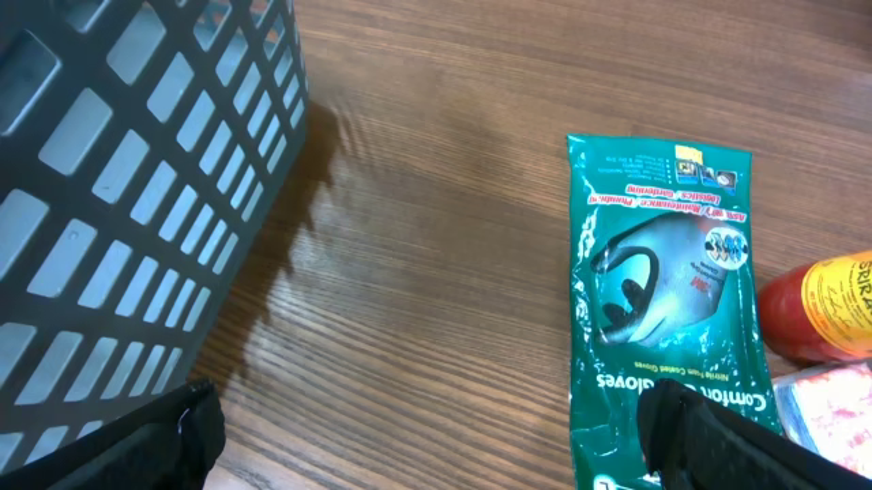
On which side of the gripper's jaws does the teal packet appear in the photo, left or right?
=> right
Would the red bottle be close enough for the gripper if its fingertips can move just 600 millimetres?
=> yes
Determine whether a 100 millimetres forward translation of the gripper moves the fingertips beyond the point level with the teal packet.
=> no
